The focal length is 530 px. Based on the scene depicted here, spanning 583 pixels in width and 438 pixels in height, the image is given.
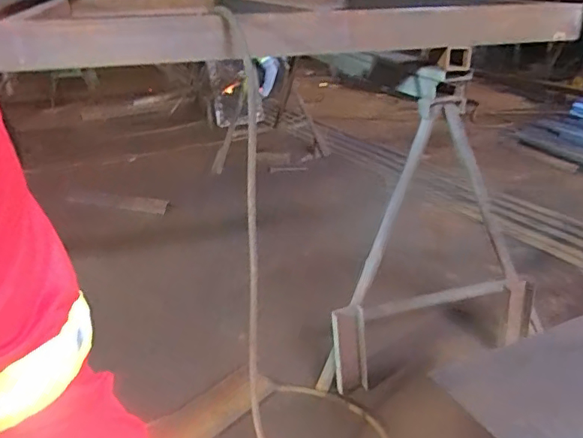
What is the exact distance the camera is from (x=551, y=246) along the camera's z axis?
2.435 m

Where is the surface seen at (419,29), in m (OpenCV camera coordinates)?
(0.266, -0.394, 1.097)

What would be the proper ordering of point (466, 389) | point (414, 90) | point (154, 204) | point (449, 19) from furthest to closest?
1. point (154, 204)
2. point (414, 90)
3. point (449, 19)
4. point (466, 389)

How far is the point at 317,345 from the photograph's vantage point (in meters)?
1.667

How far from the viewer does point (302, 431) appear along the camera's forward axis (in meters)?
1.444

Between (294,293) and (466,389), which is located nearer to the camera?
(466,389)

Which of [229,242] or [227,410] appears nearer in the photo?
[227,410]

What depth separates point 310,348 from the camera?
5.462ft

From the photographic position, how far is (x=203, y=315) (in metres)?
1.888

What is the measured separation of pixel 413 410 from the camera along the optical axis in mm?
1430

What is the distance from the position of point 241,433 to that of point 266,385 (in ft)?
0.548

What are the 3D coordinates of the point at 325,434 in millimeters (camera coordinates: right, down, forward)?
(91, 583, 1426)

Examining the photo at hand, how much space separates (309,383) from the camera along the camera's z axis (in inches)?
60.62

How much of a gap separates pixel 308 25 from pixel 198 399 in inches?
38.16

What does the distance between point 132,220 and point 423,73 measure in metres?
1.729

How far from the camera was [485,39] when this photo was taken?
116.4 cm

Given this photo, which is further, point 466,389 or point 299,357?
point 299,357

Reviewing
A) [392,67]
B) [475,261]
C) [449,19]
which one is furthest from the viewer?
[475,261]

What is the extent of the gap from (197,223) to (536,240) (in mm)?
1597

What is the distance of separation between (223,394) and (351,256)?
105.9 centimetres

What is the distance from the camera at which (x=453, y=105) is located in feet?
4.225

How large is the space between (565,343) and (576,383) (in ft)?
0.429

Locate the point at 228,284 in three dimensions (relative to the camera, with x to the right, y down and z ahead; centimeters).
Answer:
(-23.6, 24.5, 197.8)
